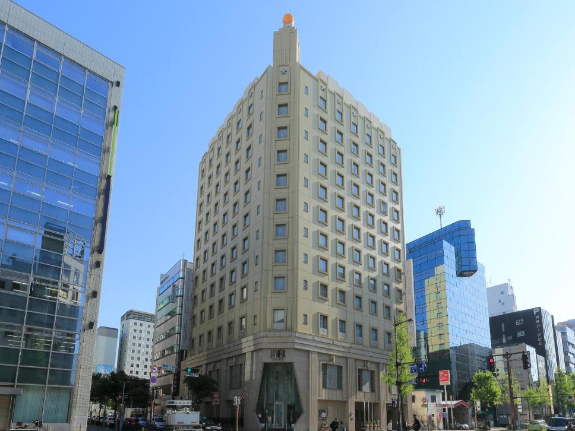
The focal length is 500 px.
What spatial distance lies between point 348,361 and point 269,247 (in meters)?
15.9

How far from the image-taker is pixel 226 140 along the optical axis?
76443 millimetres

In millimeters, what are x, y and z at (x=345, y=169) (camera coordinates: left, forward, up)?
(-7710, 65840, 6120)

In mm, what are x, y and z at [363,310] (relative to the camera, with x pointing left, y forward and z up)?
(-9417, 61380, -11838)

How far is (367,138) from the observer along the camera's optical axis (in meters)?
72.0

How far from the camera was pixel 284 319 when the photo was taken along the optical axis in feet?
175

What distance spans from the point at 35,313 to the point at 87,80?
22.9 meters

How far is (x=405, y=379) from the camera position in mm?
54638

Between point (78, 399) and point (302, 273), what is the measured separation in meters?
25.0

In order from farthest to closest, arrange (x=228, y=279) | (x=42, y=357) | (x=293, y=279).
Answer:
(x=228, y=279) → (x=293, y=279) → (x=42, y=357)

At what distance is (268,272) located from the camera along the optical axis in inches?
2176

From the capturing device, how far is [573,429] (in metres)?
45.0

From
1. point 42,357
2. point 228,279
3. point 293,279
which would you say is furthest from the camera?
point 228,279

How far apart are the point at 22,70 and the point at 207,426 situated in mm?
36210

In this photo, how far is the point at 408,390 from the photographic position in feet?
179

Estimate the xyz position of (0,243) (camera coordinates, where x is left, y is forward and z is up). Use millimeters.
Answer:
(22587, 39236, -2220)

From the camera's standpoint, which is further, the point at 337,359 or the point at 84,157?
the point at 337,359

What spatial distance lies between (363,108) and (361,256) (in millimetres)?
23234

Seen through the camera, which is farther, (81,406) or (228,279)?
(228,279)

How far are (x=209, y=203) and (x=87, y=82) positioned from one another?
110 ft

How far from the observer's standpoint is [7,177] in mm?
40809

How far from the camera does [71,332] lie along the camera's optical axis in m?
41.9

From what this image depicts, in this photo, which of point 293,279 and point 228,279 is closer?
point 293,279
